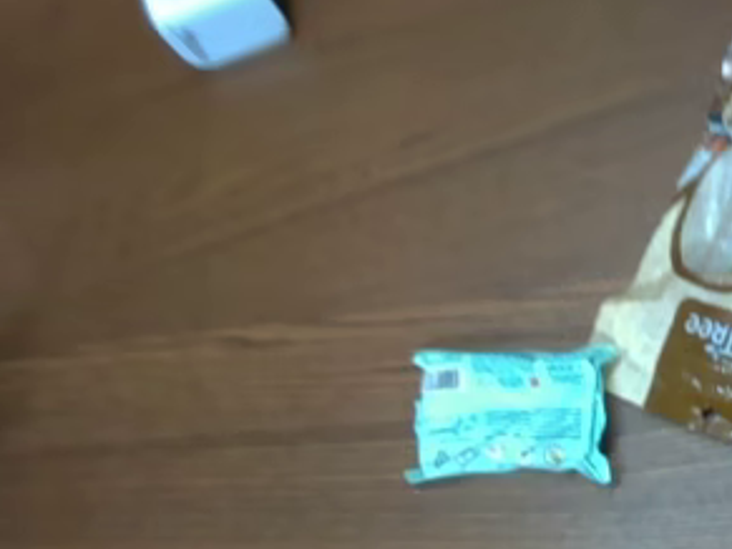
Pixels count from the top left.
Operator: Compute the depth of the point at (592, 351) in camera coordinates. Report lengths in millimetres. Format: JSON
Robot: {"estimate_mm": 437}
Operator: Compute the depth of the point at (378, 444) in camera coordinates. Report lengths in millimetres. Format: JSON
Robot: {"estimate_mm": 509}
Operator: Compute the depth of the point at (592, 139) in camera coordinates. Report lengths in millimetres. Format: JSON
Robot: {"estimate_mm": 502}
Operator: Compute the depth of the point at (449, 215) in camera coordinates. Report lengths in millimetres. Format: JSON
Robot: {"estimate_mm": 532}
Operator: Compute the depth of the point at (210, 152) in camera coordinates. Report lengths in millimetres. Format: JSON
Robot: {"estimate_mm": 639}
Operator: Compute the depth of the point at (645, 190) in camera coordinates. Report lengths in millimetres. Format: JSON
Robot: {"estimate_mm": 477}
